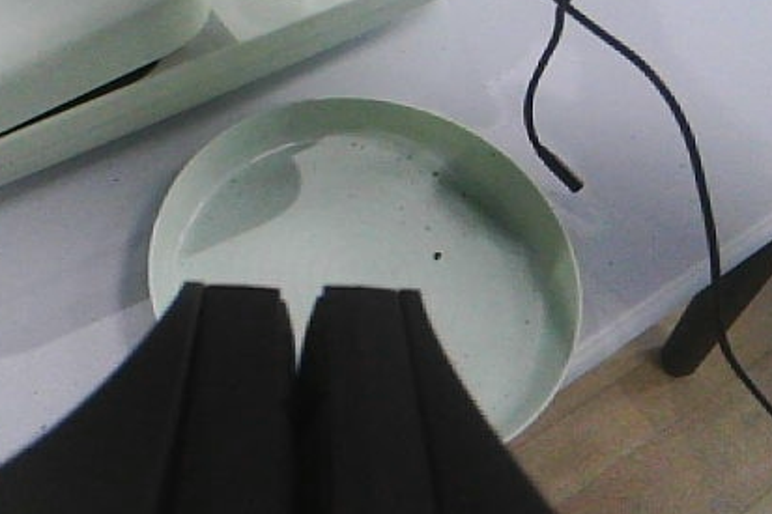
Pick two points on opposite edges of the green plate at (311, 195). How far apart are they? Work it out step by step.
Physical size ≈ 18.4 cm
Edge pixels: (179, 172), (579, 315)
Size in the image = √((579 - 179)² + (315 - 172)²) = 425 px
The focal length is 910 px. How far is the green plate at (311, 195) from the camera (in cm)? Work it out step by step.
Distance = focal length × physical size / size in the image = 910 × 18.4 / 425 = 39.4 cm
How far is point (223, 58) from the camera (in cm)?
41.4
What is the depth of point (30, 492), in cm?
7.2
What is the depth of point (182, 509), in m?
0.08
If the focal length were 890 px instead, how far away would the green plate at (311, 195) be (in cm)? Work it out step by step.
Distance = focal length × physical size / size in the image = 890 × 18.4 / 425 = 38.5 cm
